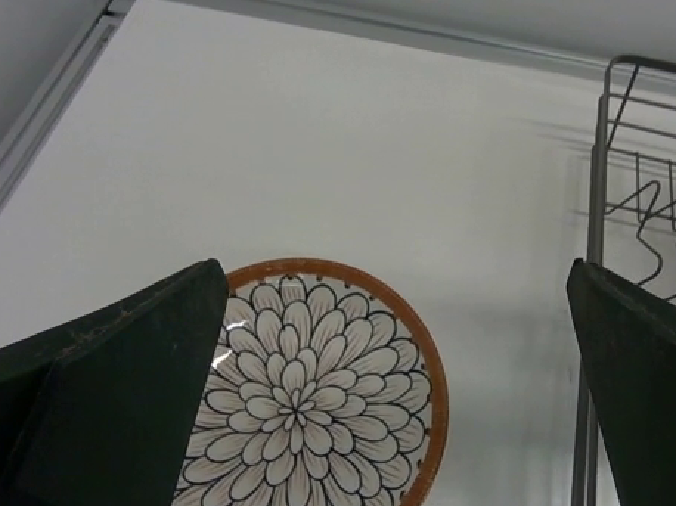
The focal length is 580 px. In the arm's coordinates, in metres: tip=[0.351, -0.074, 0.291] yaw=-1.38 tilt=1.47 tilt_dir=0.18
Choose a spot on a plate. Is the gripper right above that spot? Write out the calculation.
Plate: pixel (321, 432)
Going straight down, the gripper lands at: (354, 470)
Error right in the picture ~ -0.023 m
Error up in the picture ~ 0.023 m
Picture right, in the arm's axes = (cos(yaw), sin(yaw)) = (cos(-1.38), sin(-1.38)) = (0.190, -0.982)
Picture up, in the arm's axes = (-sin(yaw), cos(yaw)) = (0.982, 0.190)
Move = error right * picture right + error up * picture up = -0.023 * (0.190, -0.982) + 0.023 * (0.982, 0.190) = (0.018, 0.027) m
Goal = tip + move = (0.351, -0.074) + (0.018, 0.027) = (0.369, -0.047) m
Distance to move = sqrt(0.018**2 + 0.027**2) = 0.032 m
Lined up (within 0.02 m)? 0.032 >= 0.02, so no
